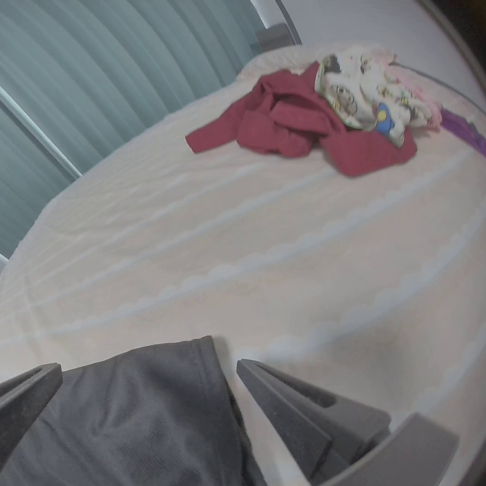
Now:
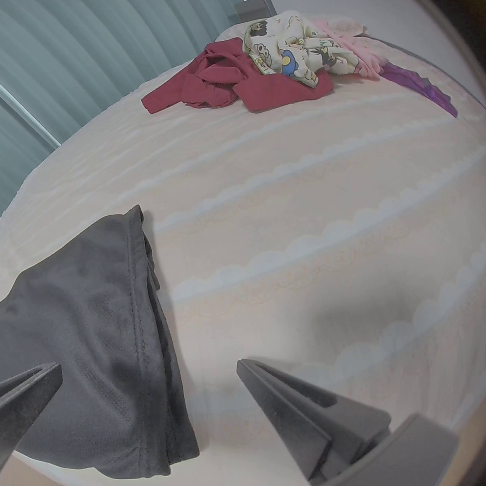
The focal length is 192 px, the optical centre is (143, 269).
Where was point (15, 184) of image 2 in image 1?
[33, 211]
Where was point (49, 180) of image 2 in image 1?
[71, 218]
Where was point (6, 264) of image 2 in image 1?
[21, 321]
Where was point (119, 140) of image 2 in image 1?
[159, 184]
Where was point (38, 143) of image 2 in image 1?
[57, 171]
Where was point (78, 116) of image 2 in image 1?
[100, 146]
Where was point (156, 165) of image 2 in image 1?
[233, 240]
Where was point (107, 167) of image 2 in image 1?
[152, 223]
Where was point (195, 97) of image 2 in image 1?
[260, 142]
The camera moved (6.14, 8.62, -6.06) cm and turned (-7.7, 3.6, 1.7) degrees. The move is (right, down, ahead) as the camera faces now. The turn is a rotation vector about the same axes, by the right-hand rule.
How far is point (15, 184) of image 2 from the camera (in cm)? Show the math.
Match in image 1: (33, 211)
Lens distortion: too large to triangulate
Depth by eye ≈ 158.5 cm
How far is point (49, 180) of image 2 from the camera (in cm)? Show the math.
Match in image 1: (71, 218)
Lens distortion: too large to triangulate
Depth by eye ≈ 61.1 cm
